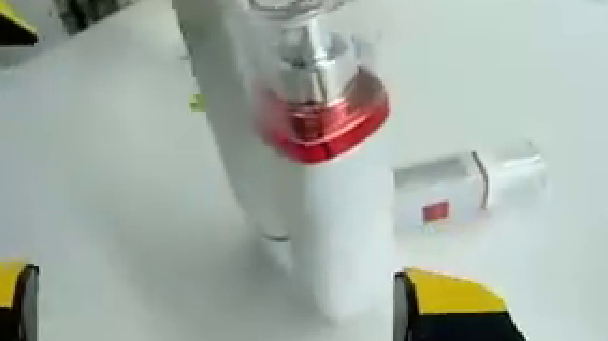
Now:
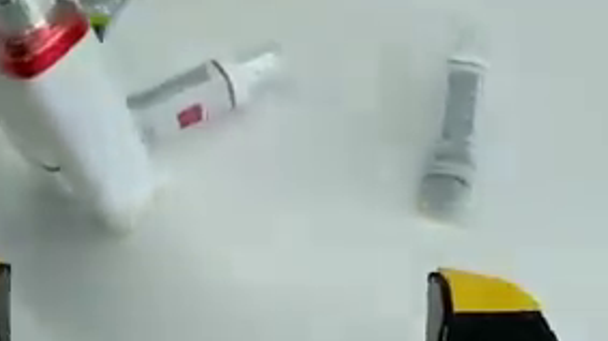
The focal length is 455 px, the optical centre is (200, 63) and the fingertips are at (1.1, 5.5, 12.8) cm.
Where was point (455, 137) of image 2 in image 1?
out of view
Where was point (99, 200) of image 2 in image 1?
[324, 288]
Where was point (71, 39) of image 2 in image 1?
[368, 128]
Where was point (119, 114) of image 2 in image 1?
[378, 209]
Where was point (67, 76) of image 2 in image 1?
[346, 164]
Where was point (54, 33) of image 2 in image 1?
[352, 118]
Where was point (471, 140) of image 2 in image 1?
out of view
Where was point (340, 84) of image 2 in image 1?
[589, 207]
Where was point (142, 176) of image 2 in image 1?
[378, 276]
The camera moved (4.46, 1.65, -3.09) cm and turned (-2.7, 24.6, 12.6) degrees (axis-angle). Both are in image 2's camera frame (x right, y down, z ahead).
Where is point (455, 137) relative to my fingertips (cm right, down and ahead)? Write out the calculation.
In image 1: out of view, so can't triangulate
Estimated depth ~ 22.0 cm
Right of the camera ~ 14.0 cm
Down from the camera ~ 4.1 cm
From the fingertips = (right, down, depth) - fingertips = (14.0, 4.1, 22.0) - (1.1, 5.5, 12.8) = (12.9, -1.4, 9.2) cm
If I closed now, would that point be between the fingertips? no
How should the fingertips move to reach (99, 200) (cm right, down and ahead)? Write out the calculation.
In image 1: (324, 288)
Lens distortion: too large to triangulate
Estimated depth ~ 21.7 cm
Right of the camera ~ -5.0 cm
Down from the camera ~ 6.9 cm
From the fingertips = (right, down, depth) - fingertips = (-5.0, 6.9, 21.7) - (1.1, 5.5, 12.8) = (-6.1, 1.4, 8.9) cm
If I closed now, would that point be between the fingertips? no
